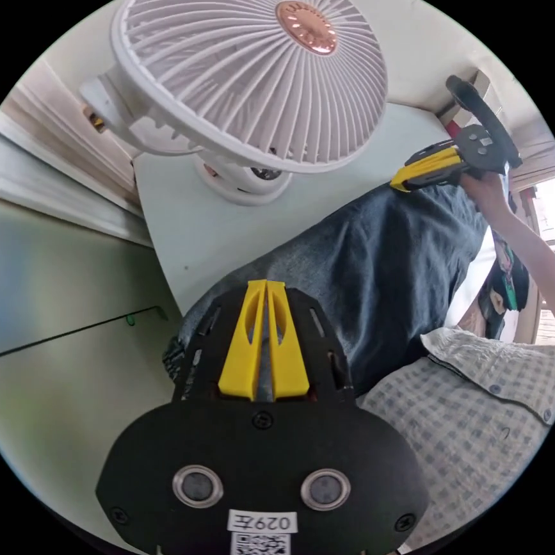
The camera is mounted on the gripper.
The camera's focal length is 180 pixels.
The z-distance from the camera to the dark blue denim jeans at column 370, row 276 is 239 millimeters.
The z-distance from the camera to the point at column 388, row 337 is 250 millimeters.
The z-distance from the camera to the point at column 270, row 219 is 256 millimeters.
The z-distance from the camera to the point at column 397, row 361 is 249 millimeters.
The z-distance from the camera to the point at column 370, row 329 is 248 millimeters.
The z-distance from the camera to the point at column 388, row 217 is 255 millimeters.
